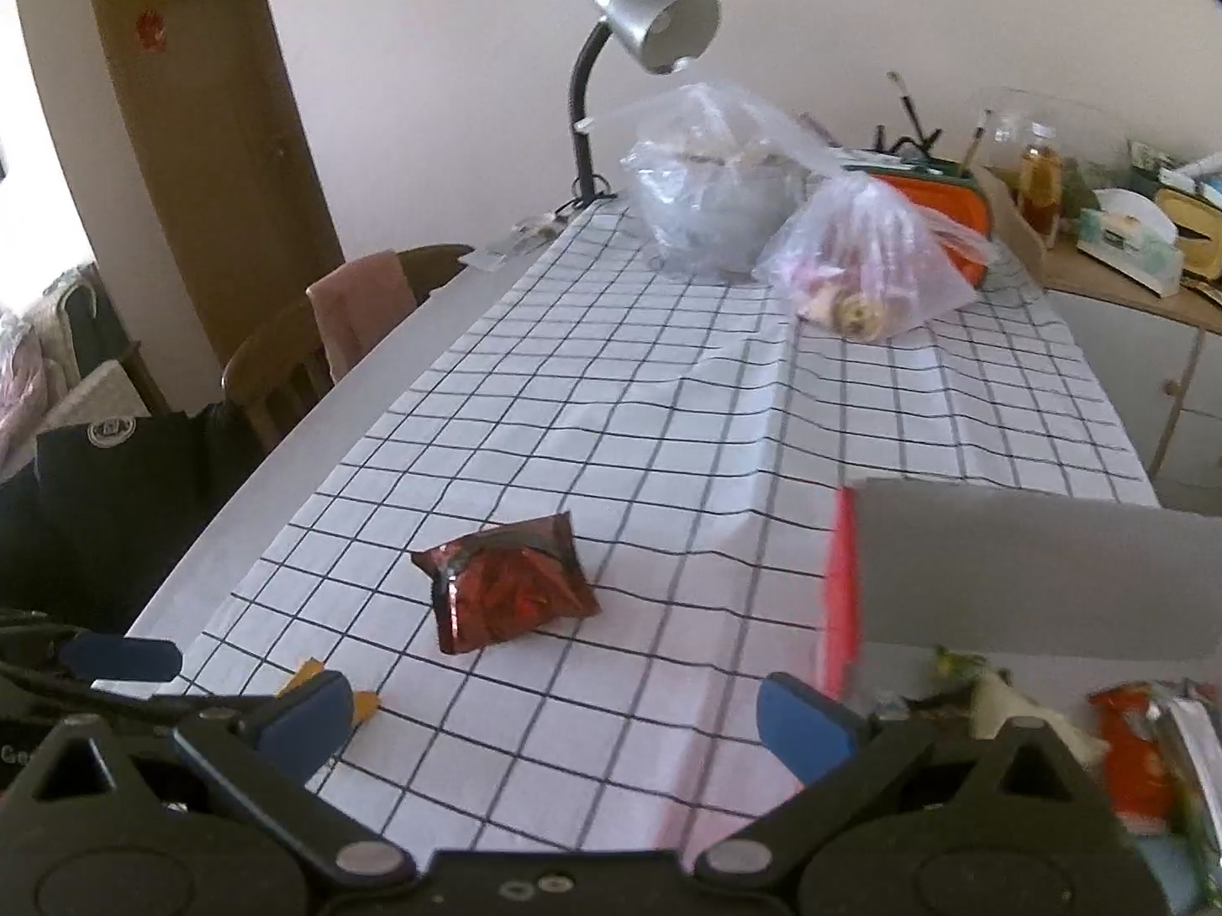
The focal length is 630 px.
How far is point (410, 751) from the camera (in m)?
0.31
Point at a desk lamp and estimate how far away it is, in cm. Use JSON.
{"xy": [645, 19], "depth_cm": 53.5}
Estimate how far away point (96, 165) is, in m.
1.31
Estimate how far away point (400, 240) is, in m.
1.18
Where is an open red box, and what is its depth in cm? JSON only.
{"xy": [839, 607], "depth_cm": 22.5}
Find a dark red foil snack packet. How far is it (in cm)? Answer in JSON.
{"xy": [507, 591], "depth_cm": 33.3}
